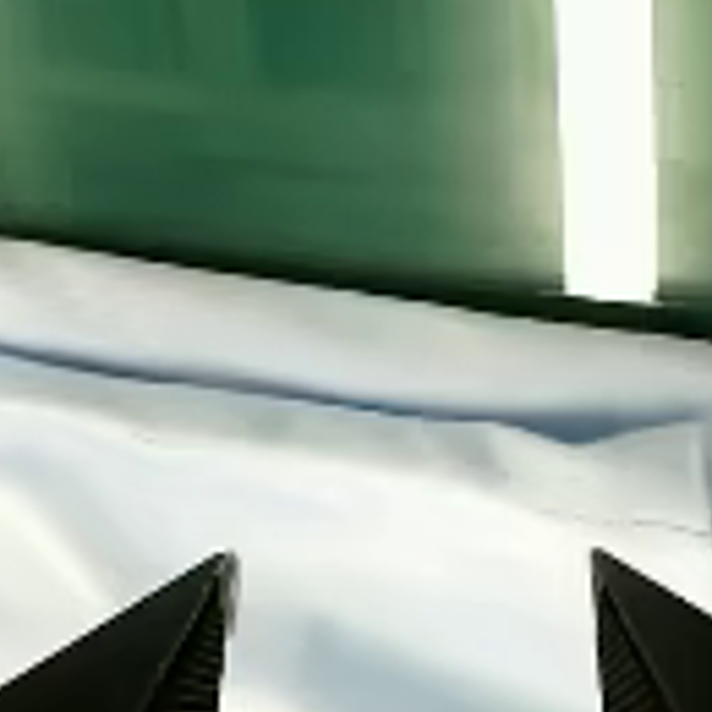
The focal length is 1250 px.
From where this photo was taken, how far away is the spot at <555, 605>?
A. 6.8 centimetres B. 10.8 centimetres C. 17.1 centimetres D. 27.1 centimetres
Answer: D
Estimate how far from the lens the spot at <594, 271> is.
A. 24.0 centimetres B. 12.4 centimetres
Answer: A
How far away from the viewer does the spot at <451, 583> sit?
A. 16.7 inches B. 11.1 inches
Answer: B
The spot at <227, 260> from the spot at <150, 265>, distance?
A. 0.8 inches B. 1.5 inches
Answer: A
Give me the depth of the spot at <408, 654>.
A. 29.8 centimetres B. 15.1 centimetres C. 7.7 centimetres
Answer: A
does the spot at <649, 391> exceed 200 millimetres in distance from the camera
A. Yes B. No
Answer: A
